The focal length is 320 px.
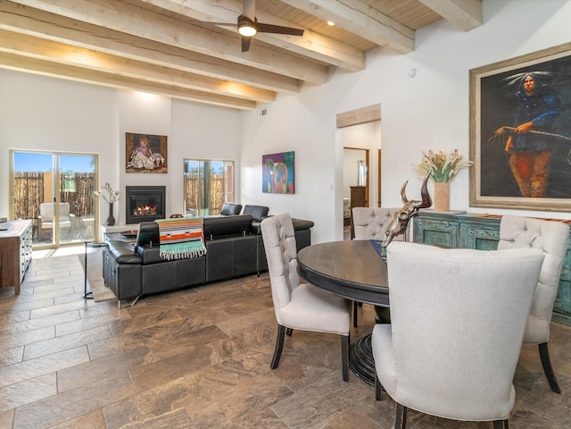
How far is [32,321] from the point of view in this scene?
122 inches

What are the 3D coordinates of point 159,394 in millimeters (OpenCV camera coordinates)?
(-799, 1137, 1995)

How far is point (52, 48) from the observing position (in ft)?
16.0

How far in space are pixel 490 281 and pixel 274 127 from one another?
22.9 feet

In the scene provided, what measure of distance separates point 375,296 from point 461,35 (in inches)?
157

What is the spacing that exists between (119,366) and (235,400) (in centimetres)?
98

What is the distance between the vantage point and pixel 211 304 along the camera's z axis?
3537 millimetres

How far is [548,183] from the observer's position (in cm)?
333

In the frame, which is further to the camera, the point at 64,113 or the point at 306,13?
the point at 64,113

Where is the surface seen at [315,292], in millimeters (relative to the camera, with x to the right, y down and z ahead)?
(230, 601, 2430)

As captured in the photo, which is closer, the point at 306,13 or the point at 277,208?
the point at 306,13

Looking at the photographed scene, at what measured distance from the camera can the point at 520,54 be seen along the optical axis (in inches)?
138

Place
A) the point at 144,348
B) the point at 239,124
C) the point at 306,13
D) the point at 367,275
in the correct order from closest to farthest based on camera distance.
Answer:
the point at 367,275
the point at 144,348
the point at 306,13
the point at 239,124

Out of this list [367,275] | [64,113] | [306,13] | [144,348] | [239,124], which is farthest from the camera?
[239,124]

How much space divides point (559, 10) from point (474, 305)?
12.5ft

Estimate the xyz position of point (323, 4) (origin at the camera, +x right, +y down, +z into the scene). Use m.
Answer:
(0.40, -2.23, 3.35)

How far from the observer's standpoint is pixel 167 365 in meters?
2.33

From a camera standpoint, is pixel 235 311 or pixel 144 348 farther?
pixel 235 311

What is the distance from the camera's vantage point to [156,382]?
2.12 meters

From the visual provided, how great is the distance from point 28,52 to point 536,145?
22.6 ft

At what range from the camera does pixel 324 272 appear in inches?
77.3

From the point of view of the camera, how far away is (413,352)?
4.23ft

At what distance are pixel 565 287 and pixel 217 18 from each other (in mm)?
4471
